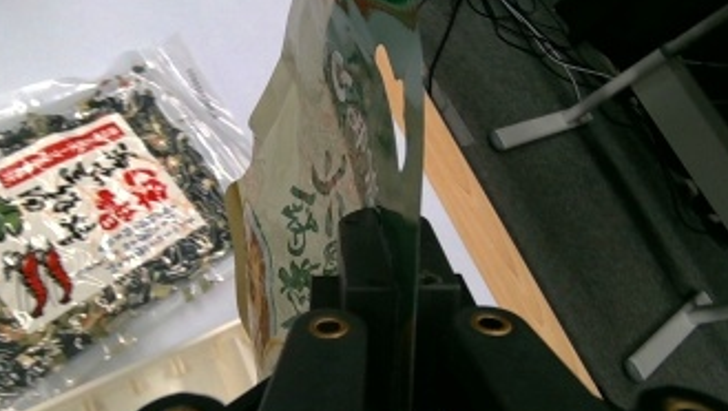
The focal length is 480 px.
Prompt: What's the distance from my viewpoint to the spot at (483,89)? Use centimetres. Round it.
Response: 163cm from the camera.

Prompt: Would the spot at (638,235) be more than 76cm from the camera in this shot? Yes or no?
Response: yes

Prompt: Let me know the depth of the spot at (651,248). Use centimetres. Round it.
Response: Estimated at 170cm.

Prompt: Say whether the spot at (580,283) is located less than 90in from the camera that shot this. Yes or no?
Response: yes

